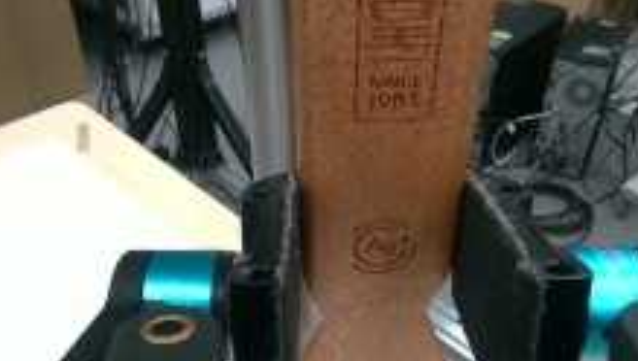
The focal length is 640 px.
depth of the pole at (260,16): 13.1 centimetres
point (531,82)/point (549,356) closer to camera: Point (549,356)
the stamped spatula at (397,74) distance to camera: 8.7 centimetres
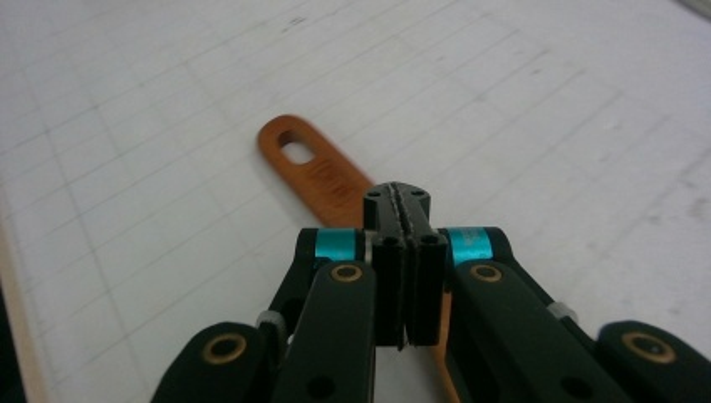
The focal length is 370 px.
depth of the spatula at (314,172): 14.7 centimetres
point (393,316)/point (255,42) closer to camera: Point (393,316)
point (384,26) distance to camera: 19.6 centimetres
